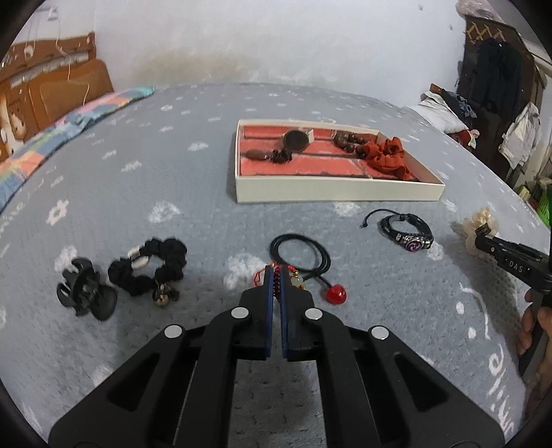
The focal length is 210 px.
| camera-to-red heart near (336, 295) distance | 15 cm |
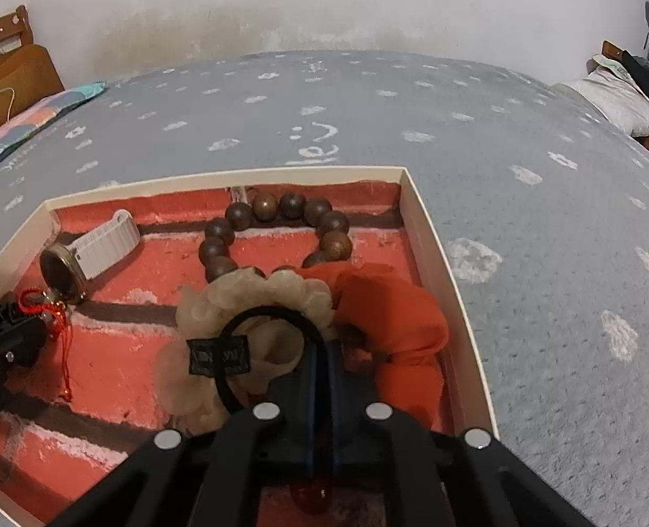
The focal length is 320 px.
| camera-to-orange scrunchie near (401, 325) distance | 11 cm |
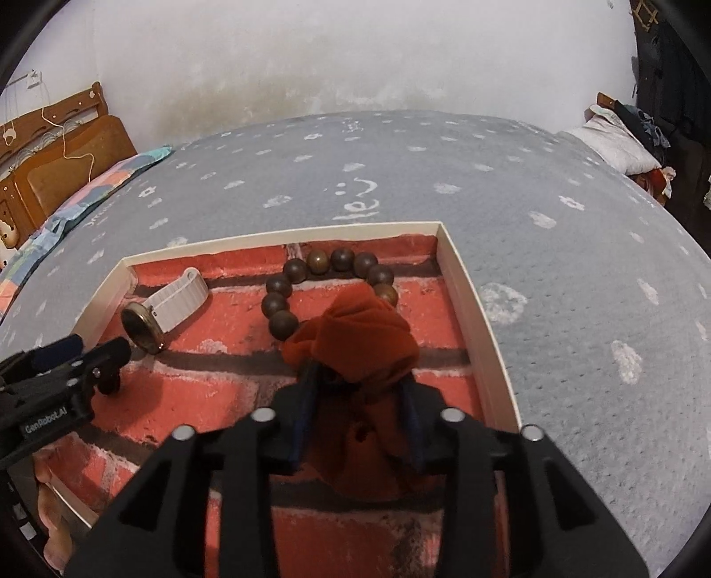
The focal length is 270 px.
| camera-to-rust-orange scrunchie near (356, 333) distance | 9 cm |
